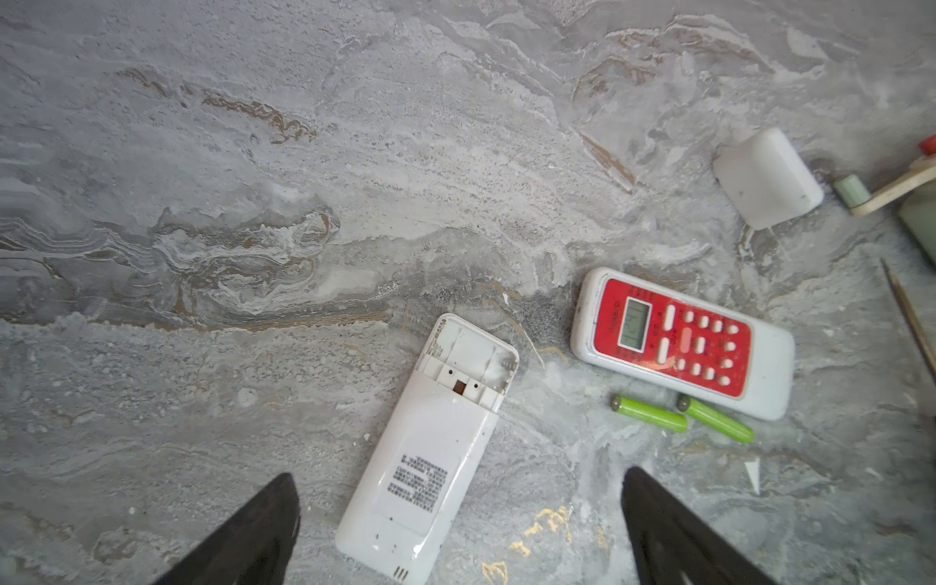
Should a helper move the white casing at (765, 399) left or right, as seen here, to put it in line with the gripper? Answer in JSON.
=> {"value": "left"}
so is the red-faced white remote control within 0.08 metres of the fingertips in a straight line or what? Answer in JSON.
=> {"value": false}
